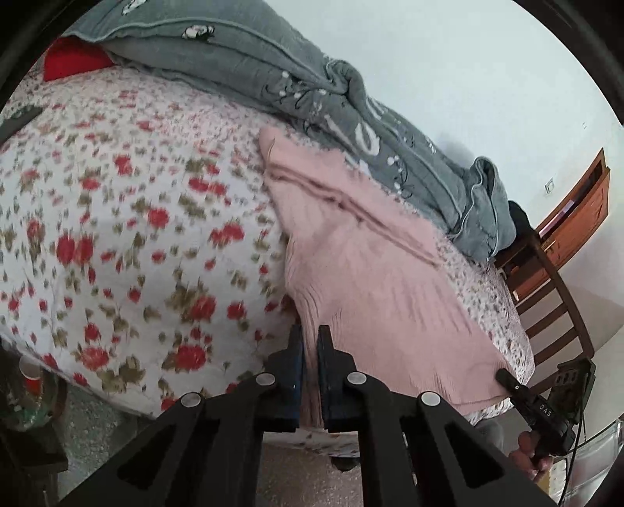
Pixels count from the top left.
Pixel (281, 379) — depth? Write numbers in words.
Eight centimetres.

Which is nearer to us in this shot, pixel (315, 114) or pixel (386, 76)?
Pixel (315, 114).

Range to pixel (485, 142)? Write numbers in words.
Seventy-nine centimetres.

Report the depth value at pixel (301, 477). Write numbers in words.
Fifty-one centimetres.

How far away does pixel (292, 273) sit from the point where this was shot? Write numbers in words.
Twenty centimetres.

